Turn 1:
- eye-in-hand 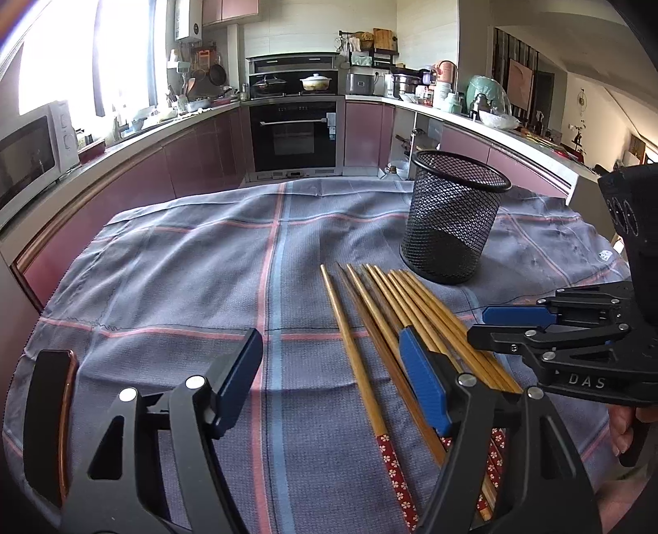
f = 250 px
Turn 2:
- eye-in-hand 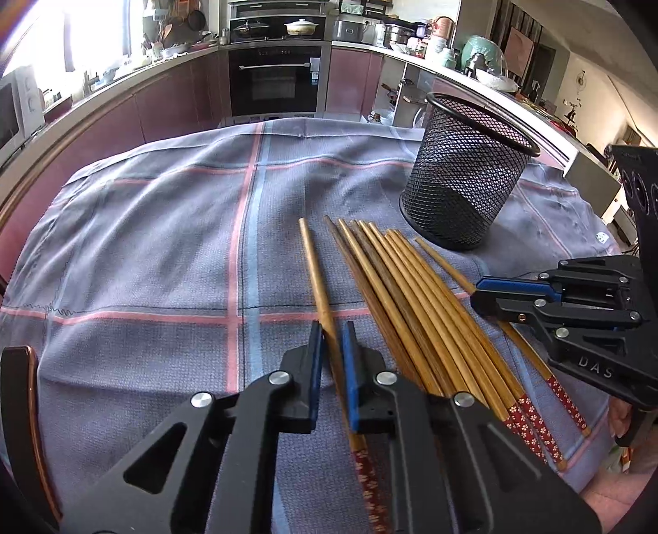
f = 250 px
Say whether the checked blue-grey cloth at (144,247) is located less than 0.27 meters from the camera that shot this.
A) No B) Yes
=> B)
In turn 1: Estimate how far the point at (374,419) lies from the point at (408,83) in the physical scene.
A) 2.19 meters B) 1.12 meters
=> A)
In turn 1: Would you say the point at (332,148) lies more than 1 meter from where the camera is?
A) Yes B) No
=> A)
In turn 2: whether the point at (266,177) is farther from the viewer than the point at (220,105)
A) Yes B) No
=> B)
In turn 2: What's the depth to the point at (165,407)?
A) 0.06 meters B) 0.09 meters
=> B)
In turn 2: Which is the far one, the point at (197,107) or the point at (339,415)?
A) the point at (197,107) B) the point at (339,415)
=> A)
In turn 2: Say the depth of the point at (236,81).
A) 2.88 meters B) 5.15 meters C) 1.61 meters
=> C)
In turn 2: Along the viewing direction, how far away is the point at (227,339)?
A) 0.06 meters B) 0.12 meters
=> B)
